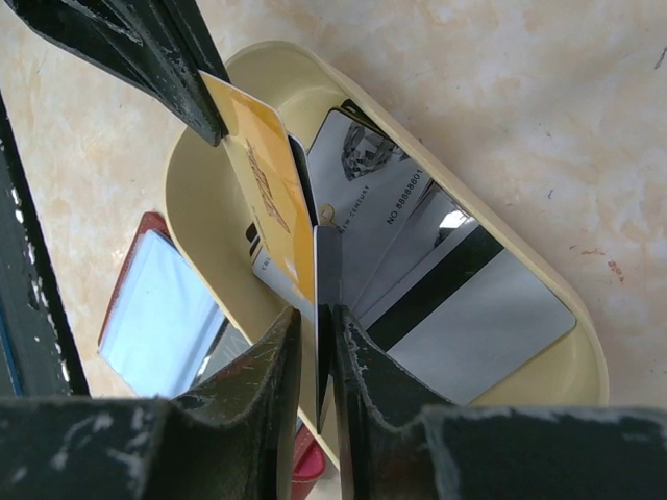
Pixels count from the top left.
Is the smooth tan oval dish near (277,70) to the left of the tool center point of the end effector?
a. Yes
b. No
a. Yes

Is the card near (255,141) within reach for the gripper fingertips if they can only go 13 cm in a straight line?
a. No
b. Yes
b. Yes

Which is it for the card near (255,141) to reach the smooth tan oval dish near (277,70): farther from the camera, or closer to it?
a. closer
b. farther
b. farther

